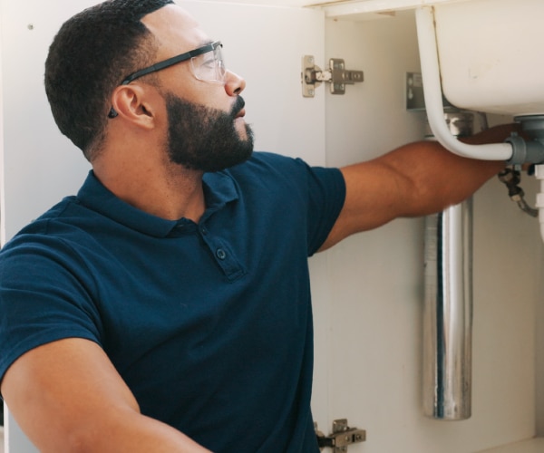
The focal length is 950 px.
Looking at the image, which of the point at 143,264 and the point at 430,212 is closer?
the point at 143,264

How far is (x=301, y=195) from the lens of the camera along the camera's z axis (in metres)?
1.38

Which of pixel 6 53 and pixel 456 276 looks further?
pixel 456 276

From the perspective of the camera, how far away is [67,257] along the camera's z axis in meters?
1.13

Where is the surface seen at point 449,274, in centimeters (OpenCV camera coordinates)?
(30, 8, 159)

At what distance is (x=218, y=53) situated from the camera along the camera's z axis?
1284 millimetres

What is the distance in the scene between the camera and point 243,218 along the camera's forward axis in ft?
4.27

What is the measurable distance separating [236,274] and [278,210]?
0.14 meters

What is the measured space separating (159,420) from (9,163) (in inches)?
15.0

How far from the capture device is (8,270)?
1.09m

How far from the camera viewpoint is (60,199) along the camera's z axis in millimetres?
1276

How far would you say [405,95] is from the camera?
162cm

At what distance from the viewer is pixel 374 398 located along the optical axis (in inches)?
63.3

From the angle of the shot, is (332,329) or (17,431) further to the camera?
(332,329)

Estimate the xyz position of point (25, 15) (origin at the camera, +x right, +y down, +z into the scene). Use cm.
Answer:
(-31, -27, 121)

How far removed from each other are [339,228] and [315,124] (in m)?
0.17

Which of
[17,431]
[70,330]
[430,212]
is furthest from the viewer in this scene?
[430,212]

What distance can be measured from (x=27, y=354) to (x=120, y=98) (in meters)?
0.37

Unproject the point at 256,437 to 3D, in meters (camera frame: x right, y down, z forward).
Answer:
(-0.02, 0.28, 1.28)

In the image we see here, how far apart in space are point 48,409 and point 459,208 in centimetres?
83

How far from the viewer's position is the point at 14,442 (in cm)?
124

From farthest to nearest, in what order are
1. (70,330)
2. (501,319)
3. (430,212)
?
(501,319), (430,212), (70,330)

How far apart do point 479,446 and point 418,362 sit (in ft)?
0.81
